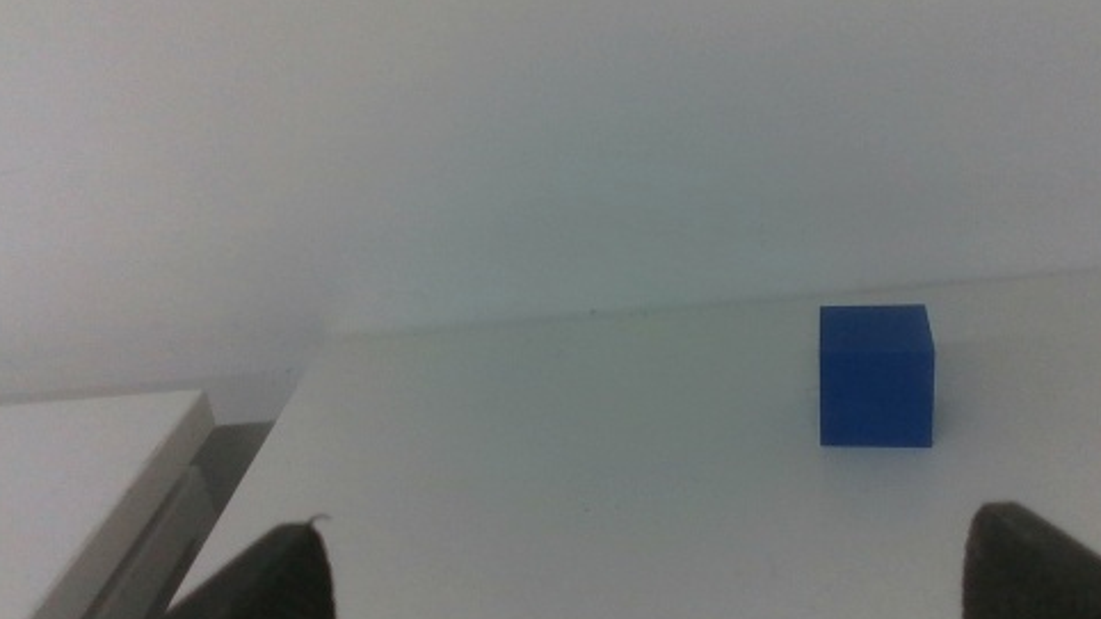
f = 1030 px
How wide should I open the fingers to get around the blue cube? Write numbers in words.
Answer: Five centimetres.
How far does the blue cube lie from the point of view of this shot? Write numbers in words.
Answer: Forty-seven centimetres.
